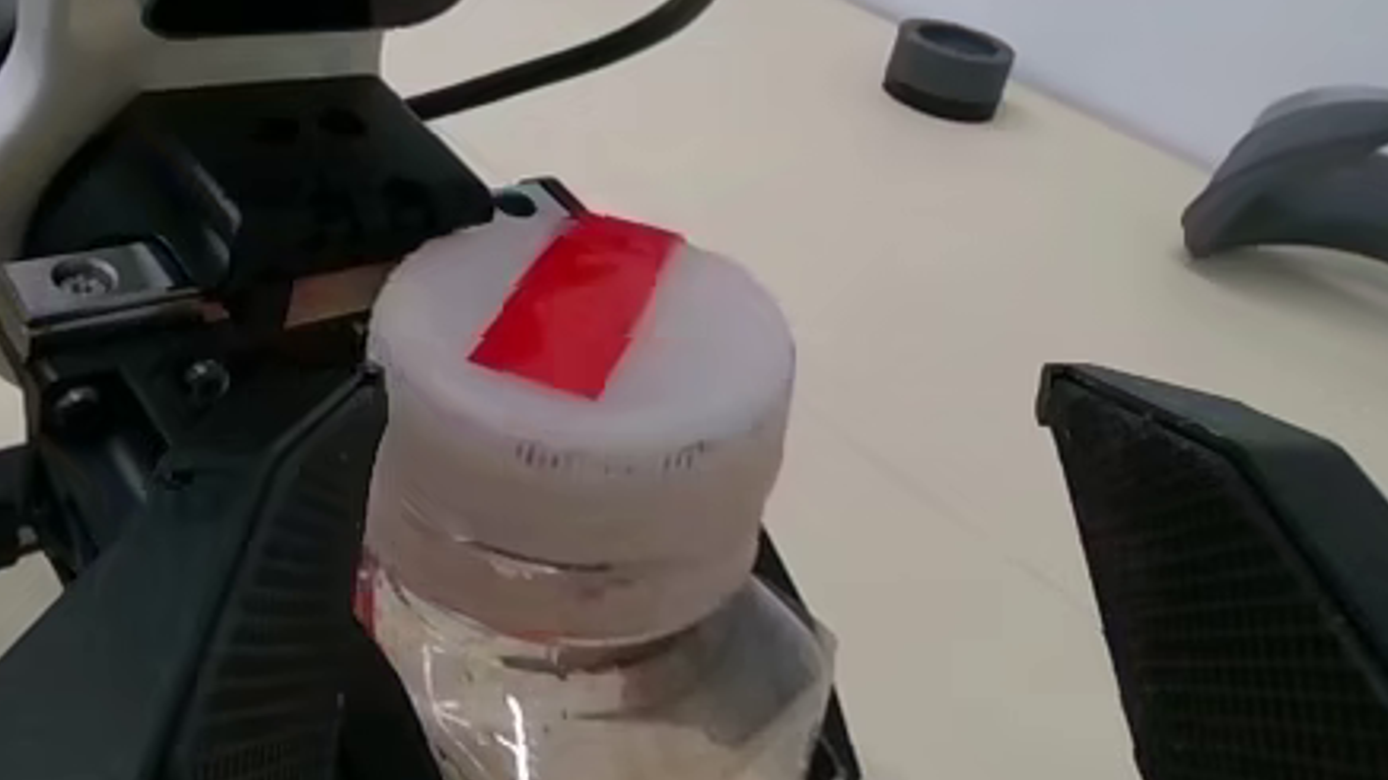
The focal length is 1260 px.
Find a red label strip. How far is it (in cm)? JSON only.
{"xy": [574, 310], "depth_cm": 12.5}
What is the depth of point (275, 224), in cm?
14.5
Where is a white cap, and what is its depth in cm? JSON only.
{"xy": [545, 510], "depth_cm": 11.2}
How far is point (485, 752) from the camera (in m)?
0.123
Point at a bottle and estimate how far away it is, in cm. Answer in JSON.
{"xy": [616, 692], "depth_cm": 12.5}
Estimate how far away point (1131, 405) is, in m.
0.091
